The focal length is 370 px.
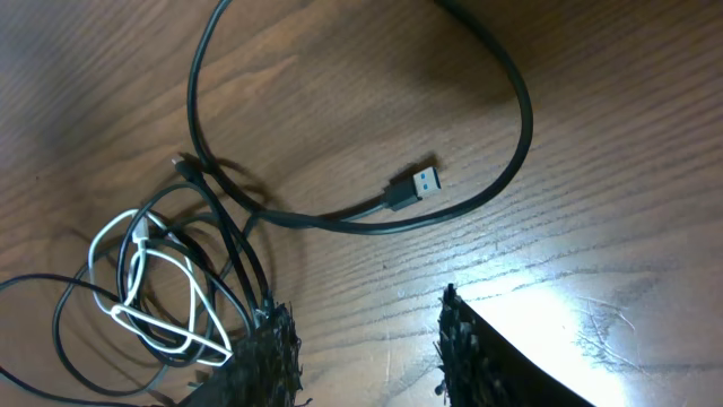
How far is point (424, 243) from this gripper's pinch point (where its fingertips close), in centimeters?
11.6

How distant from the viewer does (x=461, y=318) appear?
82 millimetres

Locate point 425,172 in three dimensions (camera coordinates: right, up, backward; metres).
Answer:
(0.035, 0.016, -0.194)

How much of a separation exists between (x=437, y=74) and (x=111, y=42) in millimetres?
228

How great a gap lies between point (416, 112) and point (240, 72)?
112 mm

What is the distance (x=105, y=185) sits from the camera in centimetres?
28.5

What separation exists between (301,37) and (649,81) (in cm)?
16.9

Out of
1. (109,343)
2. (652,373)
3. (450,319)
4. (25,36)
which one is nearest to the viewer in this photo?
(450,319)

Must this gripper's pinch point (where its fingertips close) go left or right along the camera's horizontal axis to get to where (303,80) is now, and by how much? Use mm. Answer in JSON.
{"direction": "left", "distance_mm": 31}

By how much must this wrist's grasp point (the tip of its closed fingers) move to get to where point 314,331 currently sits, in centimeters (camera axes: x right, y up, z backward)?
(-2.9, -5.1, -14.8)

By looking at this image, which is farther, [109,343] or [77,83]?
[109,343]

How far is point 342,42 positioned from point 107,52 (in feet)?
0.589

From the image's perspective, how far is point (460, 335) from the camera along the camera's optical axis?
3.19 inches

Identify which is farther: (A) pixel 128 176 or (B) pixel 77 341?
(B) pixel 77 341

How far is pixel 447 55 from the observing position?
180mm

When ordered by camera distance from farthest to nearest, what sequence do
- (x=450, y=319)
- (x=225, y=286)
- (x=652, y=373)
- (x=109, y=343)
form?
(x=109, y=343) → (x=225, y=286) → (x=652, y=373) → (x=450, y=319)

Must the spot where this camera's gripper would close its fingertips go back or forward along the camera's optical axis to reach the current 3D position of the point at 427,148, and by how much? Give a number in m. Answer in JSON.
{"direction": "forward", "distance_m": 0.098}

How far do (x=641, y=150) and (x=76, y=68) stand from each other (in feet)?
1.184

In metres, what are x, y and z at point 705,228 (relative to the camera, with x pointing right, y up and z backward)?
(0.151, -0.012, -0.158)

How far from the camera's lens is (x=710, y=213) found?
0.514 ft

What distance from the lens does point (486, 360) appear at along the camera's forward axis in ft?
0.215

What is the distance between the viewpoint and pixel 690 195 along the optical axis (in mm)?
157

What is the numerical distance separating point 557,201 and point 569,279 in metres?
0.040

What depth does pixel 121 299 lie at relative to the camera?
291 millimetres

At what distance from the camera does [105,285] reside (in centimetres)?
31.0

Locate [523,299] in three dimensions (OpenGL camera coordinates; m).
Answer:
(0.087, -0.051, -0.191)

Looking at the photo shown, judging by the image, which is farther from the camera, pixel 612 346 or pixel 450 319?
pixel 612 346
